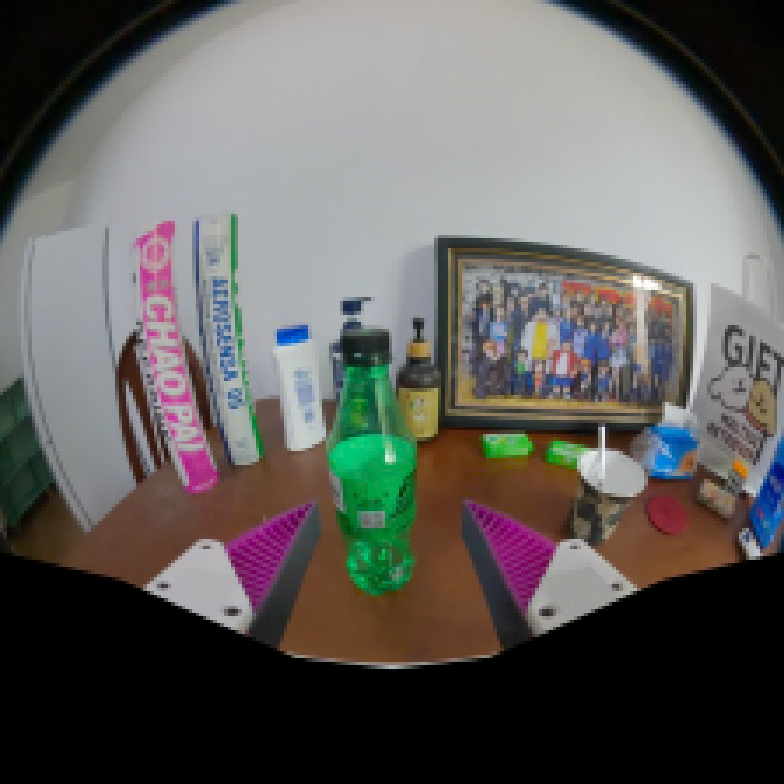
the green bottle seen at (372, 453)_width (mm):
56
closest between the blue bottle seen at (348, 309) and the green bottle seen at (372, 453):
green bottle
